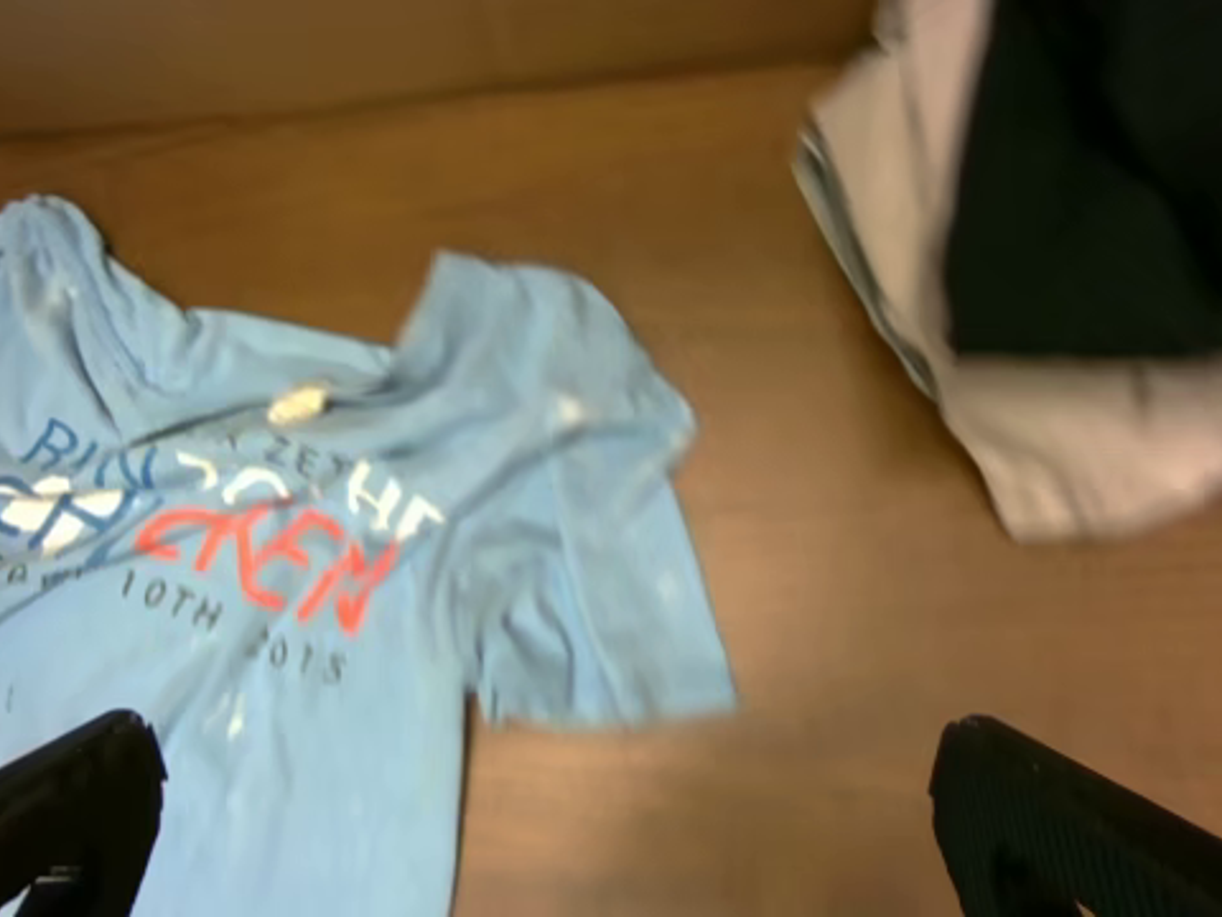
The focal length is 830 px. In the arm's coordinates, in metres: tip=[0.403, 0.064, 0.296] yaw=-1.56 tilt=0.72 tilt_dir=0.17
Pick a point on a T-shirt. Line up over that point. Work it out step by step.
T-shirt: pixel (250, 526)
Where the gripper would land: (637, 711)
Offset right in the picture ≈ -0.204 m
Offset up in the picture ≈ 0.093 m
Picture right, in the arm's axes = (cos(yaw), sin(yaw)) = (cos(-1.56), sin(-1.56)) = (0.011, -1.000)
Picture up, in the arm's axes = (-sin(yaw), cos(yaw)) = (1.000, 0.011)
Move = offset right × picture right + offset up × picture up = -0.204 × (0.011, -1.000) + 0.093 × (1.000, 0.011) = (0.091, 0.205) m
Target = tip + move = (0.403, 0.064) + (0.091, 0.205) = (0.494, 0.269) m
Distance to move = √(0.091² + 0.205²) = 0.224 m
Lined up before moving (within 0.02 m)? 0.224 ≥ 0.02, so no
